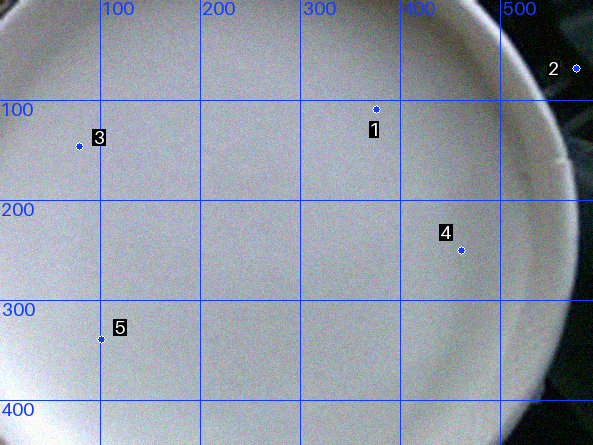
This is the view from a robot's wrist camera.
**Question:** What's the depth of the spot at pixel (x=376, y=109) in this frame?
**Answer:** 81 millimeters.

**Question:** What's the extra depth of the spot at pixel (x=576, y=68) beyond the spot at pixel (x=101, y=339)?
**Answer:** 82 millimeters.

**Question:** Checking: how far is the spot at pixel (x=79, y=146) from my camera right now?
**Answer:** 78 millimeters.

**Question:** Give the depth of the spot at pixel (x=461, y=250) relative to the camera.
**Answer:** 82 millimeters.

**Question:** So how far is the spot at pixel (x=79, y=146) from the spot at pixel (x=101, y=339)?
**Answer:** 19 millimeters.

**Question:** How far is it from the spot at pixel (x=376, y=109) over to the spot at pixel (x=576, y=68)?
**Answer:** 93 millimeters.

